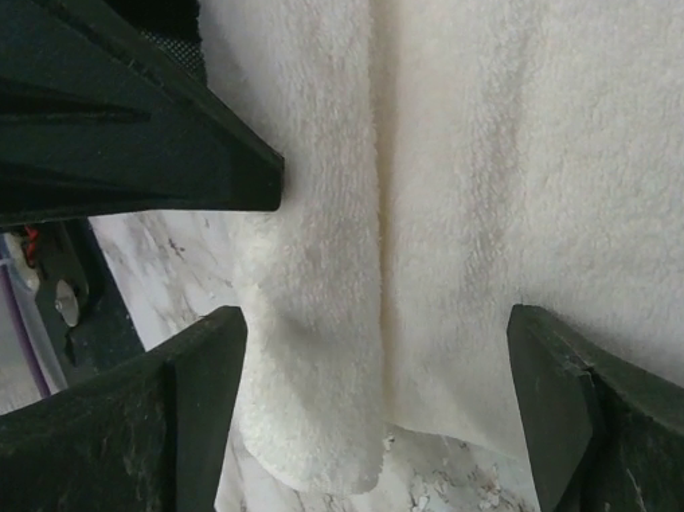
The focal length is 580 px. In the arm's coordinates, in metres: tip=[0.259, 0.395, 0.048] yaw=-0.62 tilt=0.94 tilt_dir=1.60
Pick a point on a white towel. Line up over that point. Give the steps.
White towel: pixel (616, 118)
Where the gripper would land: (422, 300)
Gap right in the image ≈ 0.053 m
Gap up in the image ≈ 0.049 m
Image right, in the arm's axes = (cos(yaw), sin(yaw)) = (cos(-0.62), sin(-0.62)) = (0.814, -0.581)
Image up, in the arm's axes = (-sin(yaw), cos(yaw)) = (0.581, 0.814)
Move = gap right × image right + gap up × image up = 0.053 × (0.814, -0.581) + 0.049 × (0.581, 0.814) = (0.072, 0.009) m
Target = tip + move = (0.259, 0.395) + (0.072, 0.009) = (0.331, 0.404) m
Distance to move = √(0.072² + 0.009²) = 0.073 m
Lined up before the move (within 0.02 m)? 0.073 ≥ 0.02, so no
